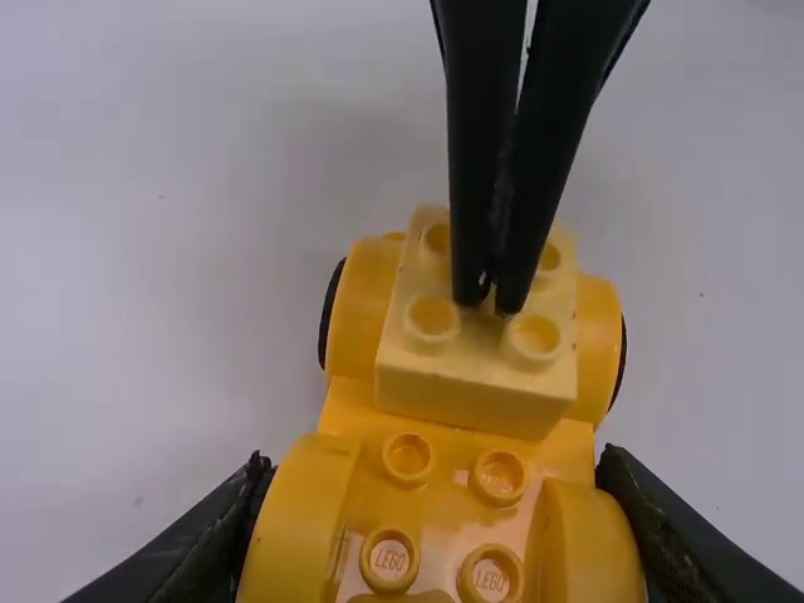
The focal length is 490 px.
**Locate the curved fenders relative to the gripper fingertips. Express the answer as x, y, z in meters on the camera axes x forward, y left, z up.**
[-0.026, 0.016, 0.006]

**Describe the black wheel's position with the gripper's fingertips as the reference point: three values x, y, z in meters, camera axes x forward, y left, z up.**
[0.007, 0.018, 0.030]

